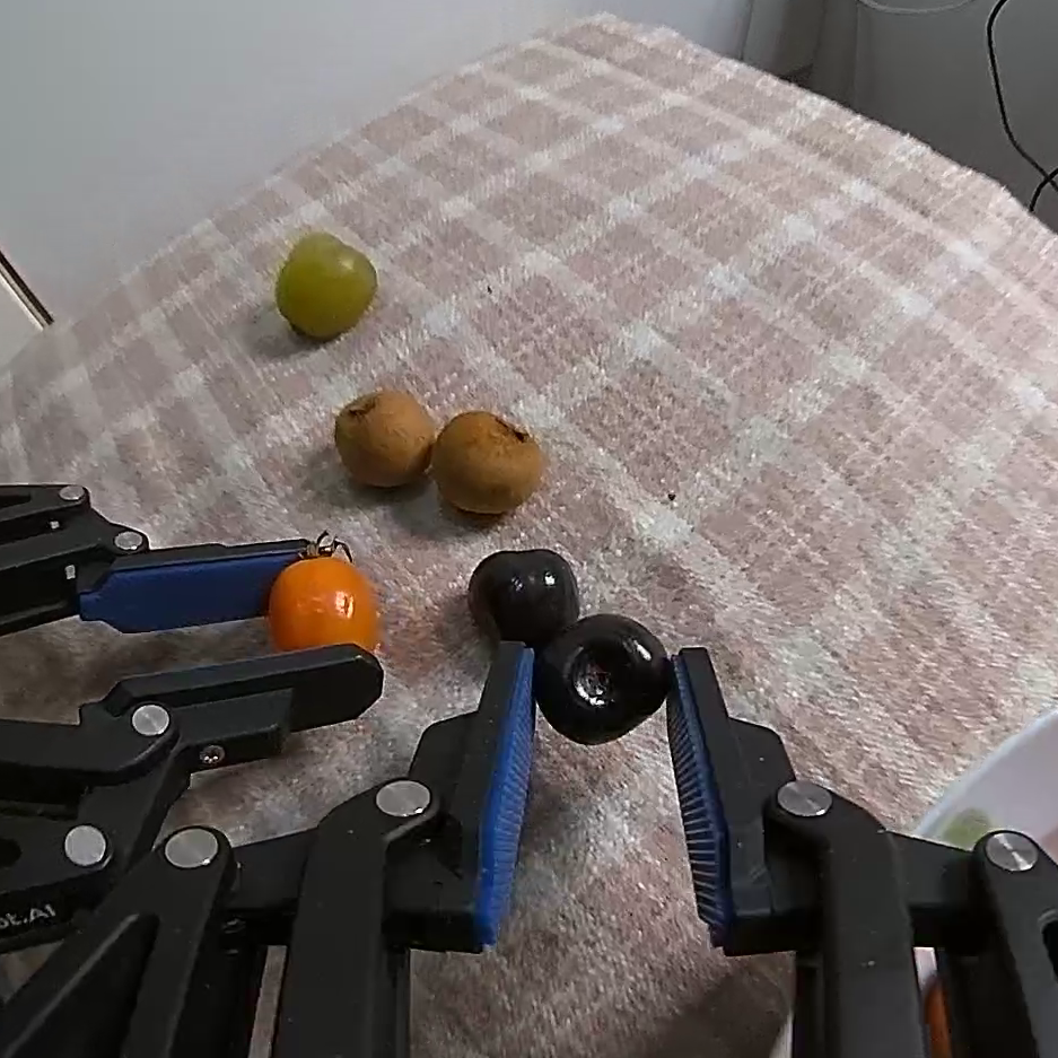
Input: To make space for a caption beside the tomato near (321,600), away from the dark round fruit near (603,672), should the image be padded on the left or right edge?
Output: left
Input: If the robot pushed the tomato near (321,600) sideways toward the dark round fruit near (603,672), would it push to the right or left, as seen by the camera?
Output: right
